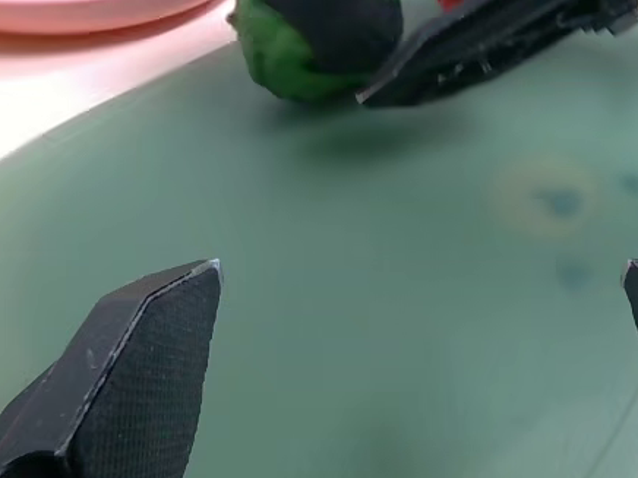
How far away from the viewer does pixel 54,183 sit? I need it in inches. Use a full sentence. -> The distance between the lens and pixel 54,183 is 7.9 inches.
How far from the camera would you say pixel 486,129 is? I need it in inches. Use a full sentence. -> Looking through the camera, pixel 486,129 is about 8.7 inches away.
Is distance camera to pixel 63,418 smaller than 1 inch? (yes/no) -> no
Where along the depth axis is pixel 262,35, counting from the camera? I need it in inches. Use a full sentence. -> From where the picture was taken, pixel 262,35 is about 7.7 inches away.
camera to pixel 540,32 distance pls
I need it in inches. Use a full sentence. -> Relative to the camera, pixel 540,32 sits at a depth of 6.7 inches.
Is distance camera to pixel 508,350 smaller than 3 inches? (yes/no) -> no
Measure the straight-line distance from pixel 262,35 to pixel 540,32. I need it in inches. Use a full sentence. -> The actual distance between pixel 262,35 and pixel 540,32 is close to 3.6 inches.
Quick one: depth of pixel 466,433? I need it in inches. Use a full sentence. -> Pixel 466,433 has a depth from the camera of 5.5 inches.
